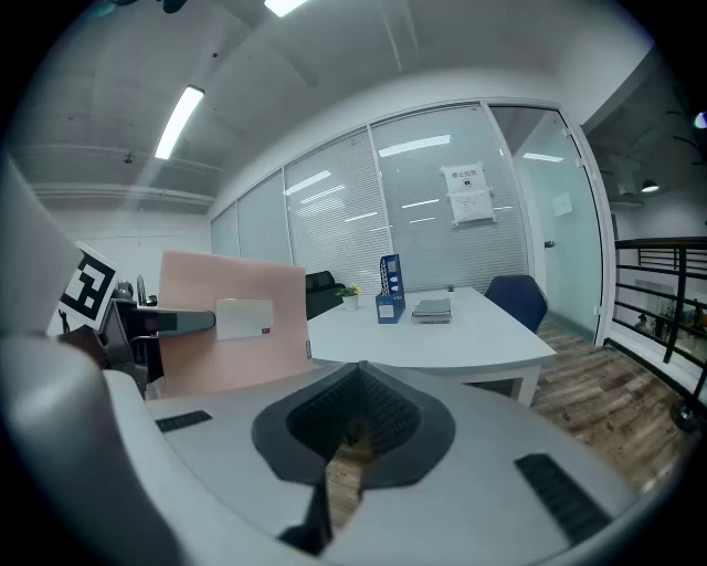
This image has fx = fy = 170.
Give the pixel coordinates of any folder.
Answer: (x=227, y=333)
